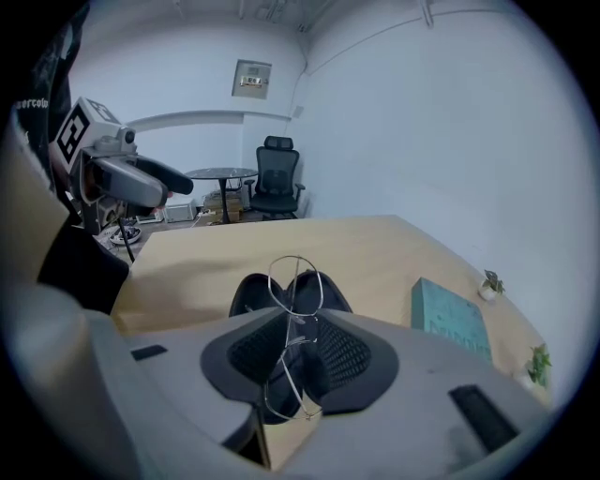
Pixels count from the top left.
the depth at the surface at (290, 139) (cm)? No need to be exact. 157 centimetres
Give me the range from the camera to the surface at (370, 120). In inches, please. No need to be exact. 30 inches
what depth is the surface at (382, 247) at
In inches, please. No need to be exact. 15 inches
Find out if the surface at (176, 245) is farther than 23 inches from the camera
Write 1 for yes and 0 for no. 0
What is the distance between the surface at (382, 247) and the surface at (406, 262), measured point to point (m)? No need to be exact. 0.08 metres
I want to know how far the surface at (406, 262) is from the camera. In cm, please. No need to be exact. 32 centimetres
